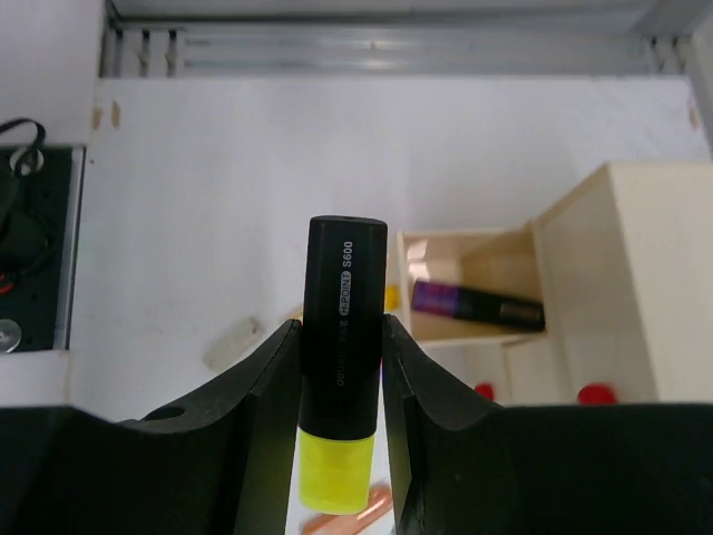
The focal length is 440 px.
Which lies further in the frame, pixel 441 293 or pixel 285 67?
pixel 285 67

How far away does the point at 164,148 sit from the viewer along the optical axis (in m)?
0.450

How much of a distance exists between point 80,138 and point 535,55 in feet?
1.726

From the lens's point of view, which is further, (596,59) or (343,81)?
(596,59)

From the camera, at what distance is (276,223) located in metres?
0.440

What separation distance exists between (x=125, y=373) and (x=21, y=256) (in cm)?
13.4

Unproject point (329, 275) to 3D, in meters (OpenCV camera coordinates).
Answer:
(-0.009, 0.002, 0.132)

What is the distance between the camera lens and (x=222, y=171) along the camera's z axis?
45.0 cm

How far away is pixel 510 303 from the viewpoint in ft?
1.108

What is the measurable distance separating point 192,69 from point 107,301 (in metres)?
0.274

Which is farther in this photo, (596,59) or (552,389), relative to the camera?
(596,59)

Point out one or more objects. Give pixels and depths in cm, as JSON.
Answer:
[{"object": "dark marker", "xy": [479, 308], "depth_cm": 33.6}, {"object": "yellow highlighter", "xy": [345, 279], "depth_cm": 13.2}]

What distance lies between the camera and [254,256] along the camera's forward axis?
1.407ft

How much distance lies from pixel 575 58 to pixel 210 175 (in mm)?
464

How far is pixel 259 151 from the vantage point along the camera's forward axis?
459 millimetres

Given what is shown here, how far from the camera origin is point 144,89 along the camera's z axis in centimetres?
46.6

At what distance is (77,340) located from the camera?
0.395 meters

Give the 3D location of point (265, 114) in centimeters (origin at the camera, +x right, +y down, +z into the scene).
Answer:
(-10.0, -16.8, 47.1)
